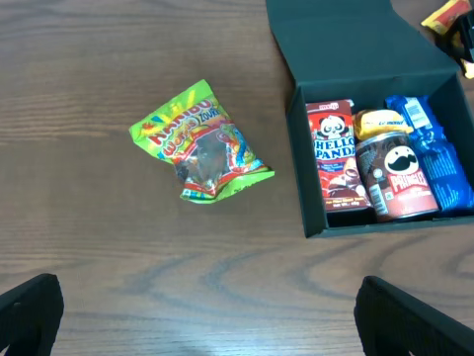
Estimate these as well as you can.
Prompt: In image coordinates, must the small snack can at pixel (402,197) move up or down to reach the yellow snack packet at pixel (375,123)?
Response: Up.

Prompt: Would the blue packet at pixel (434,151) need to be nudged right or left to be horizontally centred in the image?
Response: Left.

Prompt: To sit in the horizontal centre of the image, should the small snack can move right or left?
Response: Left.

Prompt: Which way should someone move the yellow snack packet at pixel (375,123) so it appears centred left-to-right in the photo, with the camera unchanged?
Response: Left.

